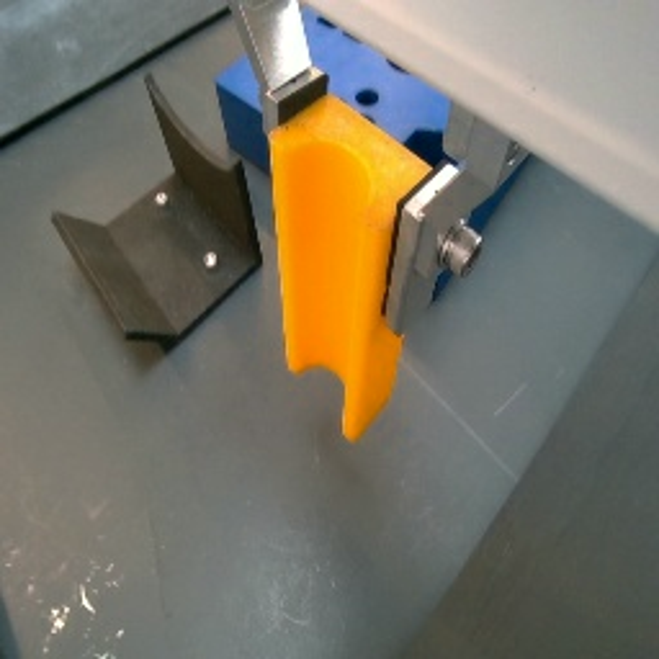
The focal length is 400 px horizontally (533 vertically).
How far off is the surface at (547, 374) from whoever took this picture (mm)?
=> 259 millimeters.
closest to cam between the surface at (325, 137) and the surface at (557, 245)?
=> The surface at (325, 137).
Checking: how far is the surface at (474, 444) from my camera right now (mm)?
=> 242 millimeters.
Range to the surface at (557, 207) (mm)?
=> 322 millimeters.
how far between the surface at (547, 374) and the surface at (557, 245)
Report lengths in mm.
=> 90 millimeters.
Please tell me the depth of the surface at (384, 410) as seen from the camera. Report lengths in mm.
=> 256 millimeters.
